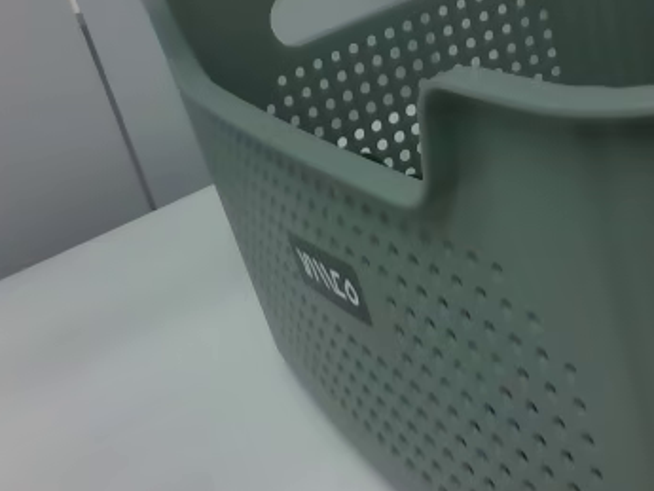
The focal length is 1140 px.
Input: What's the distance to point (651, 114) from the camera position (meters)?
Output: 0.197
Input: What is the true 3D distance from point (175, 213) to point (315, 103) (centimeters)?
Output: 23.0
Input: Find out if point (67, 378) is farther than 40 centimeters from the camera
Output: yes
